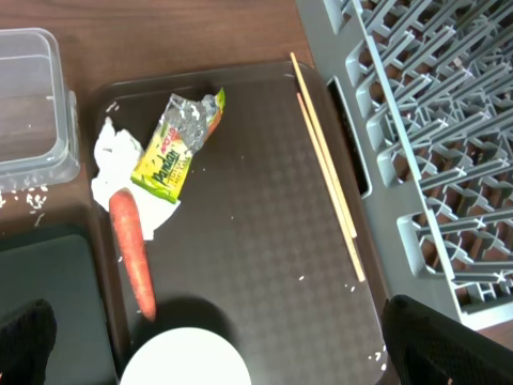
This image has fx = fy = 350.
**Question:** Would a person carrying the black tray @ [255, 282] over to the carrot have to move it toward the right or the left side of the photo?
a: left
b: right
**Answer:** a

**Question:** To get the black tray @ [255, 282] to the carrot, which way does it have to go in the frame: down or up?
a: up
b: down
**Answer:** a

